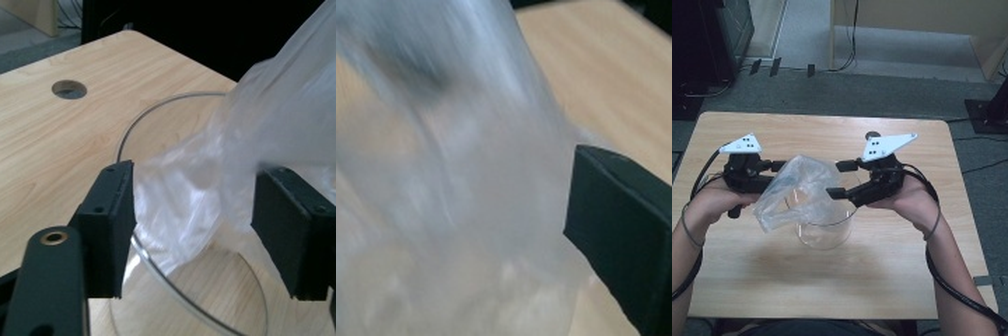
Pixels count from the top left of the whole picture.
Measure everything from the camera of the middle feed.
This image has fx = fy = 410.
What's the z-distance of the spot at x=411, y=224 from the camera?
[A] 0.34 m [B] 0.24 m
A
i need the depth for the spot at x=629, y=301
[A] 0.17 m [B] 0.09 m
B
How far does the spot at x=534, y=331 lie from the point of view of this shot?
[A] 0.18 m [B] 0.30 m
B
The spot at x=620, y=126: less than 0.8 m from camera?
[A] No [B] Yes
B
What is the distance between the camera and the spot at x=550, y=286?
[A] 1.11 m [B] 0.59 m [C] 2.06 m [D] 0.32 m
D
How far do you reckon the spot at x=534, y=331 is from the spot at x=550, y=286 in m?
0.04 m.
